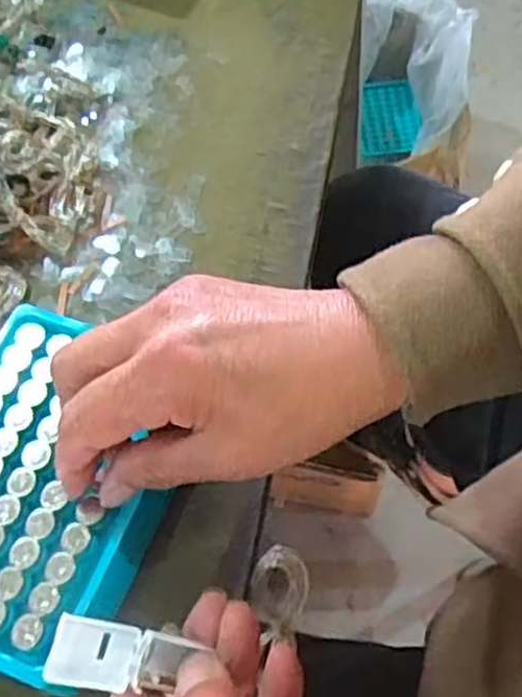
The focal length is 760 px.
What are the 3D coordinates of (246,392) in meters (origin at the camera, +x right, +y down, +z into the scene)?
(-0.005, 0.014, 0.264)

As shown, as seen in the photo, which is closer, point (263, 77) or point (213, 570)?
point (213, 570)

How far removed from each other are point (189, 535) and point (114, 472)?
57 millimetres

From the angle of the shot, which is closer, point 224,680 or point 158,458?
point 224,680

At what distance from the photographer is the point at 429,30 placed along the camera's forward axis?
1016 millimetres

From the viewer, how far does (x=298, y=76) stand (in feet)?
1.471

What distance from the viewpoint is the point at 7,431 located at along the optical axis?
0.327 meters

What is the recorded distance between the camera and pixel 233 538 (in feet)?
1.104

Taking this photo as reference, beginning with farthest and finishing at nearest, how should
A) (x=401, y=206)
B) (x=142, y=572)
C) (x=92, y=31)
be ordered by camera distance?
1. (x=401, y=206)
2. (x=92, y=31)
3. (x=142, y=572)

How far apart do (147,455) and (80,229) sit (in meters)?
0.166

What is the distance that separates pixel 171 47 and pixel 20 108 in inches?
3.96

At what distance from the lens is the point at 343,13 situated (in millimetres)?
475

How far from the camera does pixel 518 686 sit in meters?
0.350

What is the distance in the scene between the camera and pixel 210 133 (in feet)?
1.424

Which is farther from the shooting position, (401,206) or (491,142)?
(491,142)

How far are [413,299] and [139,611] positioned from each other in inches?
6.64

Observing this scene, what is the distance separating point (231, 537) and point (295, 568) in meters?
0.031

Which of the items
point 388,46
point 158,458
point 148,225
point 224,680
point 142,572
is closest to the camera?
point 224,680

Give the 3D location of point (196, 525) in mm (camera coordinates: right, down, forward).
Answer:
(-27, 74, 336)

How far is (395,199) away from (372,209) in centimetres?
1.8

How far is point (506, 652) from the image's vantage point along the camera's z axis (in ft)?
1.188

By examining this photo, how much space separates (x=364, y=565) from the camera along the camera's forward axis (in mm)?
1027

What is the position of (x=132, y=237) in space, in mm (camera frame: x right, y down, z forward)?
(-68, -60, 406)
